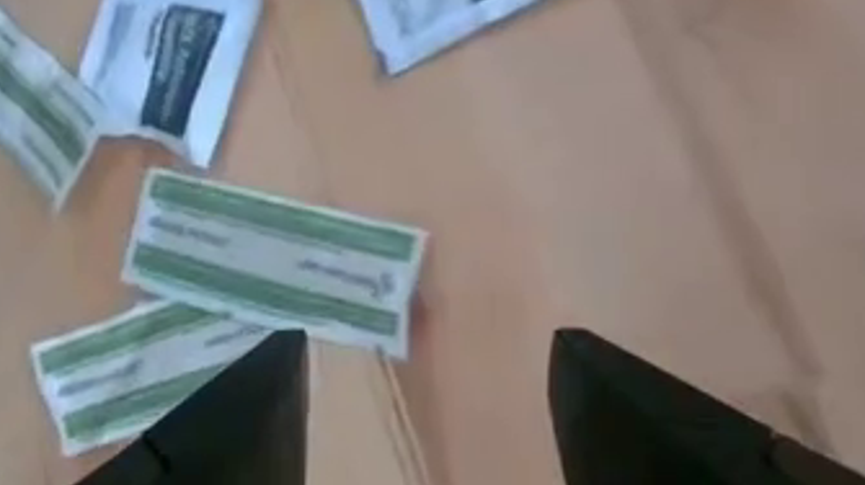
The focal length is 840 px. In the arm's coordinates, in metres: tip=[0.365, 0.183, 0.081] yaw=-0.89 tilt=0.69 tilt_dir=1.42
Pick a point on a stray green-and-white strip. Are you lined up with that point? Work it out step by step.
Stray green-and-white strip: pixel (269, 259)
Spot straight below the gripper: (591, 343)
Error right in the image ≈ -0.080 m
Error up in the image ≈ 0.020 m
Image right, in the arm's axes = (cos(yaw), sin(yaw)) = (cos(-0.89), sin(-0.89)) = (0.629, -0.777)
Image up, in the arm's axes = (-sin(yaw), cos(yaw)) = (0.777, 0.629)
Move = error right × image right + error up × image up = -0.080 × (0.629, -0.777) + 0.020 × (0.777, 0.629) = (-0.035, 0.075) m
Target = tip + move = (0.365, 0.183) + (-0.035, 0.075) = (0.330, 0.258) m
Length of the move = √((-0.035)² + 0.075²) = 0.083 m
Lined up (within 0.02 m)? 0.083 ≥ 0.02, so no
